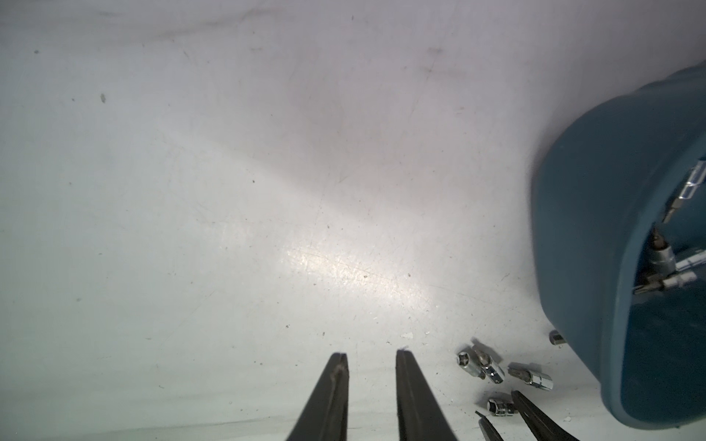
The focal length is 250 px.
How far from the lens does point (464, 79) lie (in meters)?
0.117

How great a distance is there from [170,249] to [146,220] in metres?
0.018

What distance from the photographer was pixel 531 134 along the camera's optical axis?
12.9cm

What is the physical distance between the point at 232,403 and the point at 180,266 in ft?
0.380

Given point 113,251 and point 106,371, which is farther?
point 106,371

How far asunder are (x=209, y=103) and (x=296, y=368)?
6.55 inches

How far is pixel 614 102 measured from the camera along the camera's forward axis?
0.389 feet

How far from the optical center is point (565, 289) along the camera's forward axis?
0.130 meters

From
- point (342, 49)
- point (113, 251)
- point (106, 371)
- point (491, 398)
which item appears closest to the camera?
point (342, 49)

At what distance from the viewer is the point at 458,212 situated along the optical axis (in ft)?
0.469

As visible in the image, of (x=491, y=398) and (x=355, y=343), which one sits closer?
(x=355, y=343)

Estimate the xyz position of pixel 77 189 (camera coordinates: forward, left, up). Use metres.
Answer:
(0.119, 0.135, 0.014)

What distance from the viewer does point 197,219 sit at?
0.427ft

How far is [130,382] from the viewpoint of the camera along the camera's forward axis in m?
0.169

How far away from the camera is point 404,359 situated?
0.085m

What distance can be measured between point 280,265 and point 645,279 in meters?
0.232

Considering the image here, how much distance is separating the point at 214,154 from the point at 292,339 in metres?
0.119

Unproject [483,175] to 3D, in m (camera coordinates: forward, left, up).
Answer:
(0.136, -0.069, 0.023)

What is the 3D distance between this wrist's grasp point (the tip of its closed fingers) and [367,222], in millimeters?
67

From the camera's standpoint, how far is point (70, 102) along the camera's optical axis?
4.14 inches

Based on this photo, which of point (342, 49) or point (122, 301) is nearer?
point (342, 49)

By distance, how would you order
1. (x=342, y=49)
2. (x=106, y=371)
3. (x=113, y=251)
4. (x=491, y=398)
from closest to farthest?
(x=342, y=49)
(x=113, y=251)
(x=106, y=371)
(x=491, y=398)

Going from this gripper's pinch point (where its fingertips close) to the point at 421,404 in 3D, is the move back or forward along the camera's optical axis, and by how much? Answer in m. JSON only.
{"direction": "back", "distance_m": 0.030}

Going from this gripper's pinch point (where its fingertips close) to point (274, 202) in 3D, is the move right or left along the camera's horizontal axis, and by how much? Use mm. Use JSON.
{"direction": "left", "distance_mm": 44}

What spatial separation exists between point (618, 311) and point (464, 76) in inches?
4.33

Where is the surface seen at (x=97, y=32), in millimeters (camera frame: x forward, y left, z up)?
(97, 103, 69)

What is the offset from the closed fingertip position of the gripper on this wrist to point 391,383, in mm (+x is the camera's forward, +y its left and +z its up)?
(101, -27, -71)
